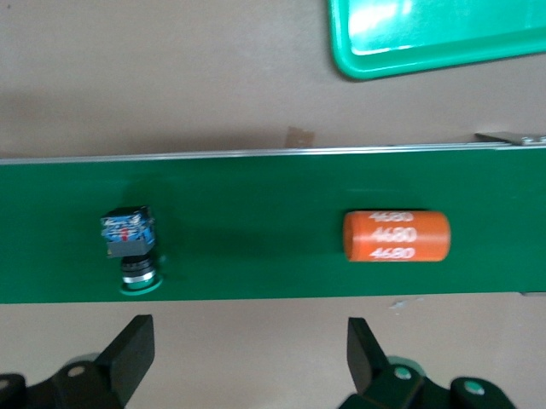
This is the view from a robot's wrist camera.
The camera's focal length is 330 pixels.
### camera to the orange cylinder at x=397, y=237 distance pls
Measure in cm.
27.8 cm

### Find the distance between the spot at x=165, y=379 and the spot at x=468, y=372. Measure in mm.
434 mm

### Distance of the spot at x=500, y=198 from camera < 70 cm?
yep

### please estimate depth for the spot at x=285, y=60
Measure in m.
0.325 m

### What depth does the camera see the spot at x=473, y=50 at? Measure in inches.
11.9 in

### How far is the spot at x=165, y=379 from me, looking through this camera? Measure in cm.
47.3 cm

